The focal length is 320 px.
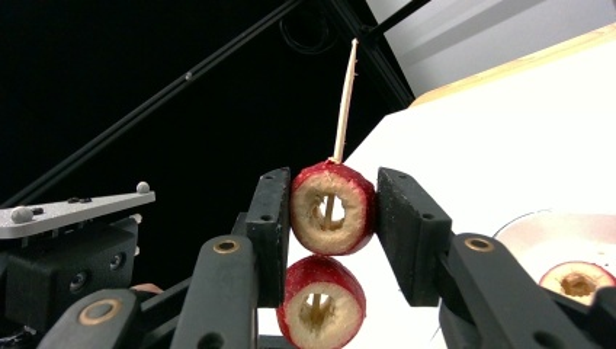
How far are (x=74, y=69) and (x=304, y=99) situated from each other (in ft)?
2.817

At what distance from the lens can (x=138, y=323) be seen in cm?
5.6

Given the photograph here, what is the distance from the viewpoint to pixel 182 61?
1.197 m

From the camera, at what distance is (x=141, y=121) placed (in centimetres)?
113.8

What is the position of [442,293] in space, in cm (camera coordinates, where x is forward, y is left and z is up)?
(7.0, -3.0, -2.6)

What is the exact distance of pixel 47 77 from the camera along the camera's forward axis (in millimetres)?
1017

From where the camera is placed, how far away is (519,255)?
185 mm

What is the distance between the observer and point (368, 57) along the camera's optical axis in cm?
136.1

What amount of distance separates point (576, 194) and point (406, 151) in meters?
0.224

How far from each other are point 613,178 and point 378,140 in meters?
0.342

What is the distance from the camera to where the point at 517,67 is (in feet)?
1.378

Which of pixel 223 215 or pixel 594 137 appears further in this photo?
pixel 223 215

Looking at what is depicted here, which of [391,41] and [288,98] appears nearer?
[288,98]

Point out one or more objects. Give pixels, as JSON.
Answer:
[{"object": "skewer", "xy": [346, 93]}]

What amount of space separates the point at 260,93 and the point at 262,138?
191mm

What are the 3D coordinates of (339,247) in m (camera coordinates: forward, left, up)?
(0.096, -0.010, -0.022)

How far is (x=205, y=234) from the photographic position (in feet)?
4.096

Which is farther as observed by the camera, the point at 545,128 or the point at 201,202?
the point at 201,202
